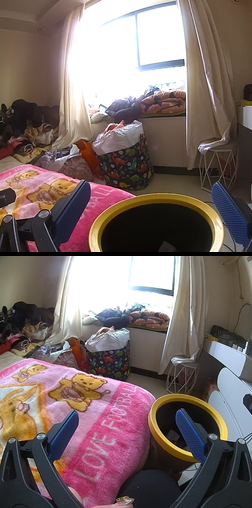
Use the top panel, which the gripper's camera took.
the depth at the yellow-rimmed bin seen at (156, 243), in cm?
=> About 34.2 cm.
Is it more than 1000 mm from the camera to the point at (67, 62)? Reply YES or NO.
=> YES.
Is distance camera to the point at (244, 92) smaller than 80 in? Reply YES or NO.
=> YES.
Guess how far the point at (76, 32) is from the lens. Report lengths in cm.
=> Estimated at 194.6 cm.
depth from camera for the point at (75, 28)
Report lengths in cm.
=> About 189.8 cm.
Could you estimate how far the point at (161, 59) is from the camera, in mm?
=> 2157 mm.
